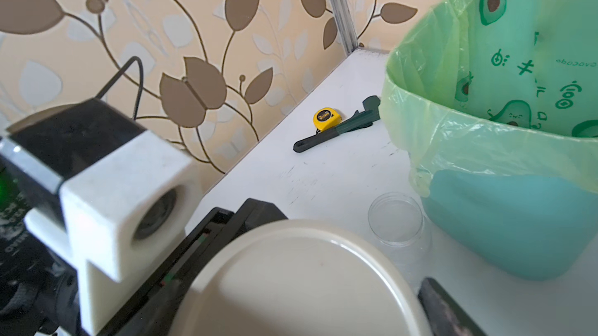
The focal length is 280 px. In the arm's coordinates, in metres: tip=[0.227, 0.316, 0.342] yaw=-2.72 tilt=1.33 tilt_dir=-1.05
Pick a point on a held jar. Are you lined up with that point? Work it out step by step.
Held jar: at (304, 318)
Spot straight below the gripper: (299, 297)
Gap right in the image ≈ 0.003 m
Gap up in the image ≈ -0.007 m
Image right, in the arm's axes = (cos(yaw), sin(yaw)) = (cos(-2.72), sin(-2.72)) = (-0.912, -0.409)
Image up, in the arm's axes = (-sin(yaw), cos(yaw)) = (0.409, -0.912)
Move = gap right × image right + gap up × image up = 0.003 × (-0.912, -0.409) + (-0.007) × (0.409, -0.912) = (-0.006, 0.005) m
New position = tip + move = (0.227, 0.316) + (-0.006, 0.005) = (0.221, 0.321) m
Length of the move = √((-0.006)² + 0.005²) = 0.008 m
Lined up (within 0.02 m)? 0.008 < 0.02, so yes
